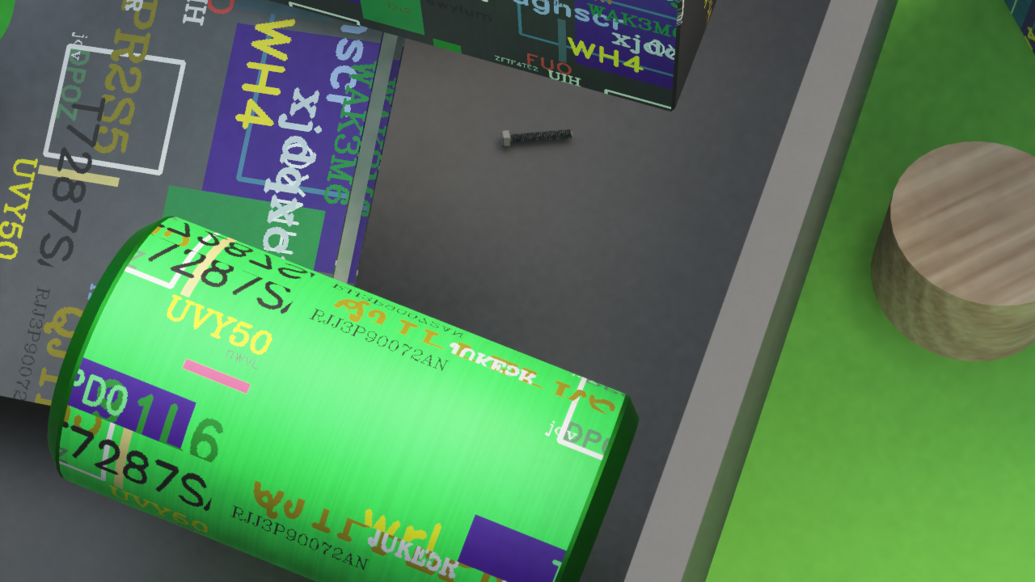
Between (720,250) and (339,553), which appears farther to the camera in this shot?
(720,250)

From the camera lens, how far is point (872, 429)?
530 millimetres

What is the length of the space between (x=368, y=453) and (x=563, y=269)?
16.3 cm

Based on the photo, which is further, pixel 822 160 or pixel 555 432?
pixel 555 432

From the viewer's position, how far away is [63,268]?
487mm

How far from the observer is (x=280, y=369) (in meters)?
0.405

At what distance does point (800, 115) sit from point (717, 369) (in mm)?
61

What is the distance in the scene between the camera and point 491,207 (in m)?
0.563

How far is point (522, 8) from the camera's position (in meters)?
0.438

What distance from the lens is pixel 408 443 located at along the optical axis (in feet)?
1.317

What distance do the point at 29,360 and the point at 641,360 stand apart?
17.0cm

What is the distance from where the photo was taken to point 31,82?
49.6 centimetres

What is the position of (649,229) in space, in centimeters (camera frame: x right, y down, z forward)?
(3.9, -1.8, 56.0)

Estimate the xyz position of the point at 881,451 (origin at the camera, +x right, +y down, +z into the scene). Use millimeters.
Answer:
(102, 45, 526)

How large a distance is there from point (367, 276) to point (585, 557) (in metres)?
0.171

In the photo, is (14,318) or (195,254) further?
(14,318)

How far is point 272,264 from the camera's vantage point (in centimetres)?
42.6
